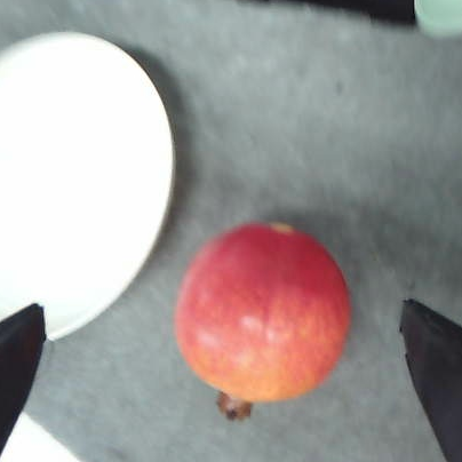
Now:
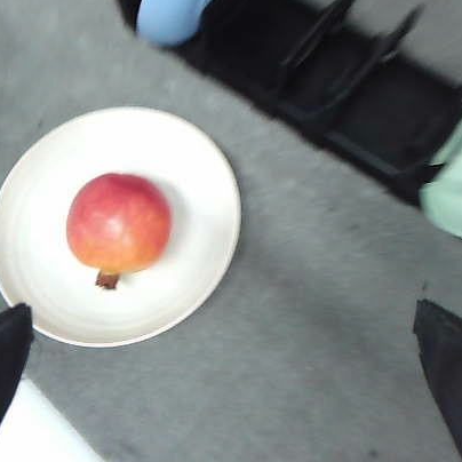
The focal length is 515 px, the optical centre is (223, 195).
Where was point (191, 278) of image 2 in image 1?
[142, 225]
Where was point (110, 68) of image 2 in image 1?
[11, 9]
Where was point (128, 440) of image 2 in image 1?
[116, 443]
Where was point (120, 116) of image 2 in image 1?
[21, 57]
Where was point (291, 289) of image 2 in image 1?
[270, 200]
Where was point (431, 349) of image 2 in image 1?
on the gripper
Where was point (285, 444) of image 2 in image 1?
[305, 408]
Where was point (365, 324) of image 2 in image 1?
[381, 215]
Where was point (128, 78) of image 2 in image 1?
[32, 12]
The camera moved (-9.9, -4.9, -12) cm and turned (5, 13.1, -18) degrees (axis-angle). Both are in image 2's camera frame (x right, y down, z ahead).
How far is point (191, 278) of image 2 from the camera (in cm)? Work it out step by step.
In image 1: (142, 225)
Lens distortion: small
With the camera's turn undone = (142, 225) rotated by (-5, -13.1, 18) degrees = (2, 225)
Shift in x = 2 - 191 = -189 px
Pixels from centre = 2 - 223 = -221 px
Depth = (focal length * move right - pixels from centre * move ahead) / shift = (515 * (-9.9) - (-221) * (-12)) / (-189) = (-5098.5 - 2652) / (-189) = -7750.5 / (-189) = 41.0 cm
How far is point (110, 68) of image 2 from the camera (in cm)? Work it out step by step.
In image 1: (11, 9)
Lens distortion: small
With the camera's turn undone = (11, 9) rotated by (-5, -13.1, 18) degrees = (-60, -40)
Shift in x = -60 - 110 = -170 px
Pixels from centre = -60 - 223 = -283 px
Depth = (focal length * move right - pixels from centre * move ahead) / shift = (515 * (-9.9) - (-283) * (-12)) / (-170) = (-5098.5 - 3396) / (-170) = -8494.5 / (-170) = 50.0 cm
